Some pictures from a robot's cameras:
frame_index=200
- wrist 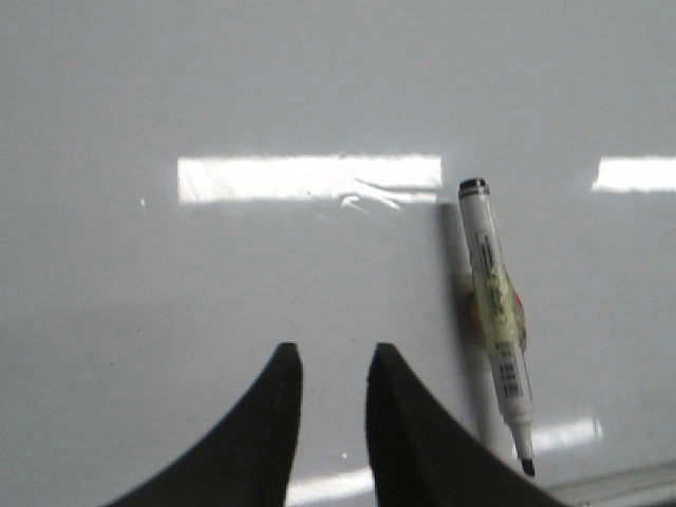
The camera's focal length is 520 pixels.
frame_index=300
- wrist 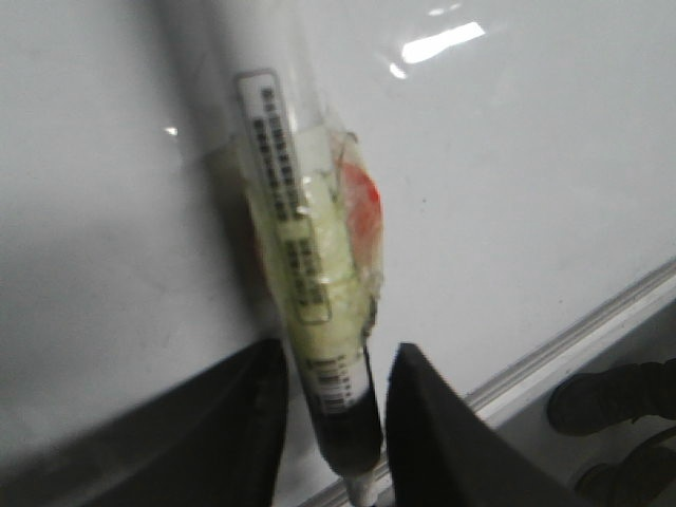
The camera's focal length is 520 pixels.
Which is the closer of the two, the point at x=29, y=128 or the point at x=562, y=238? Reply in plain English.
Between the point at x=562, y=238 and the point at x=29, y=128, the nearer to the camera turns out to be the point at x=29, y=128.
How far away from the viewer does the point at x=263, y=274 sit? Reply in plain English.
The distance between the lens and the point at x=263, y=274 is 8.7 centimetres.
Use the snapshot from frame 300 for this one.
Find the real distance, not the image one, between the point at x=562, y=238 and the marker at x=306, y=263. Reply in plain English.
The distance separating the point at x=562, y=238 and the marker at x=306, y=263 is roughly 10.7 centimetres.
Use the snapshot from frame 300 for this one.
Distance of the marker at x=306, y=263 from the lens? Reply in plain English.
The picture puts the marker at x=306, y=263 at a depth of 8.0 centimetres.
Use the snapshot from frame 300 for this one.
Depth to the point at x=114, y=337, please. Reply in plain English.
Relative to the camera, the point at x=114, y=337 sits at a depth of 9.5 centimetres.
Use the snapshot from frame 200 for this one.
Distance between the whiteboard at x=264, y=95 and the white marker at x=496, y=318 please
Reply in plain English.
The whiteboard at x=264, y=95 and the white marker at x=496, y=318 sit about 15.0 centimetres from each other.
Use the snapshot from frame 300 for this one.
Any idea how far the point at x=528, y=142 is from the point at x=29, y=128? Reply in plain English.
The point at x=528, y=142 and the point at x=29, y=128 are 11.1 centimetres apart.
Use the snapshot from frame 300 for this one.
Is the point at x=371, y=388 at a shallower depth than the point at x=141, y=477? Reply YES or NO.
NO
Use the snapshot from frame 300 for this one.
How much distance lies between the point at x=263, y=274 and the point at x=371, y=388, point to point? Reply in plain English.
A straight line from the point at x=263, y=274 to the point at x=371, y=388 would be 3.1 centimetres long.
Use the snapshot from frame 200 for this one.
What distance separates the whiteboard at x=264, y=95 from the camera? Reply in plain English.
Measured from the camera, the whiteboard at x=264, y=95 is 24.6 centimetres away.
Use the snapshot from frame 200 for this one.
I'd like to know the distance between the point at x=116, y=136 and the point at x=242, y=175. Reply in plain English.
The vector from the point at x=116, y=136 to the point at x=242, y=175 has a length of 5.3 centimetres.
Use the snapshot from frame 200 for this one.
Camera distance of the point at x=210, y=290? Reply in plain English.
Relative to the camera, the point at x=210, y=290 sits at a depth of 21.5 centimetres.
